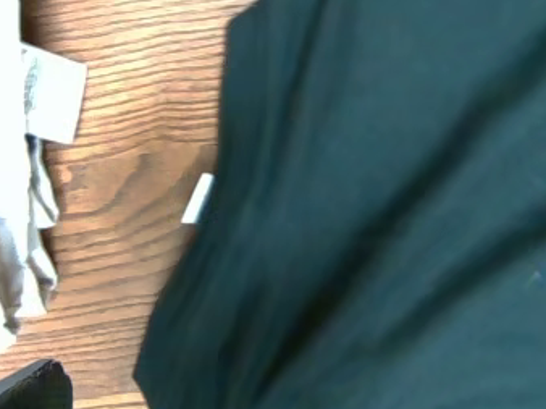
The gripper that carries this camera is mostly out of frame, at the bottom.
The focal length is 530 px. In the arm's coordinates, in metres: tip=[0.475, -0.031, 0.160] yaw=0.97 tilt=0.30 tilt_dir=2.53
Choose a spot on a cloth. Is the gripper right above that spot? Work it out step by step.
Cloth: pixel (520, 206)
Spot straight below the gripper: (321, 222)
Gap right in the image ≈ 0.098 m
Gap up in the image ≈ 0.009 m
Image right, in the arm's axes = (cos(yaw), sin(yaw)) = (cos(0.97), sin(0.97)) = (0.565, 0.825)
Image up, in the arm's axes = (-sin(yaw), cos(yaw)) = (-0.825, 0.565)
Move = gap right × image right + gap up × image up = 0.098 × (0.565, 0.825) + 0.009 × (-0.825, 0.565) = (0.048, 0.086) m
Goal = tip + move = (0.475, -0.031) + (0.048, 0.086) = (0.523, 0.055) m
Length of the move = √(0.048² + 0.086²) = 0.098 m
Lined up (within 0.02 m)? 0.098 ≥ 0.02, so no
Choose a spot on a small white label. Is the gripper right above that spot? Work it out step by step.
Small white label: pixel (54, 75)
Spot straight below the gripper: (321, 222)
Gap right in the image ≈ -0.119 m
Gap up in the image ≈ 0.069 m
Image right, in the arm's axes = (cos(yaw), sin(yaw)) = (cos(0.97), sin(0.97)) = (0.565, 0.825)
Image up, in the arm's axes = (-sin(yaw), cos(yaw)) = (-0.825, 0.565)
Move = gap right × image right + gap up × image up = -0.119 × (0.565, 0.825) + 0.069 × (-0.825, 0.565) = (-0.124, -0.059) m
Goal = tip + move = (0.475, -0.031) + (-0.124, -0.059) = (0.351, -0.090) m
Length of the move = √((-0.124)² + (-0.059)²) = 0.137 m
Lined up (within 0.02 m)? 0.137 ≥ 0.02, so no
